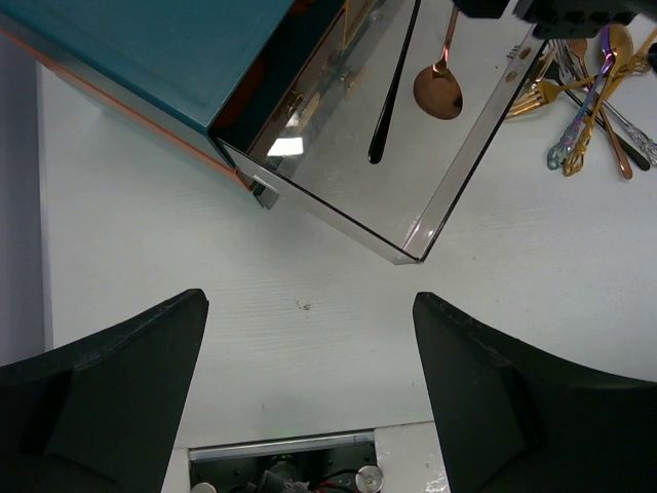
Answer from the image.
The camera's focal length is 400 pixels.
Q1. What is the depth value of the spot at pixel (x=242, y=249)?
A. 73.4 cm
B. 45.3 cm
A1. B

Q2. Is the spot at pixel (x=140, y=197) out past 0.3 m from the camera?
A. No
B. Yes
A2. B

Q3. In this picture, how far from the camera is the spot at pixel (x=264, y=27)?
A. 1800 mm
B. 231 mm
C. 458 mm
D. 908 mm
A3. B

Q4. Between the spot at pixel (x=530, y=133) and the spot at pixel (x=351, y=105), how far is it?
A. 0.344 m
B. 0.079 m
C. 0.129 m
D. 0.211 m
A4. D

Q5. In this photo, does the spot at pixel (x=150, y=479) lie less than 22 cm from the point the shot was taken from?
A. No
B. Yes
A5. B

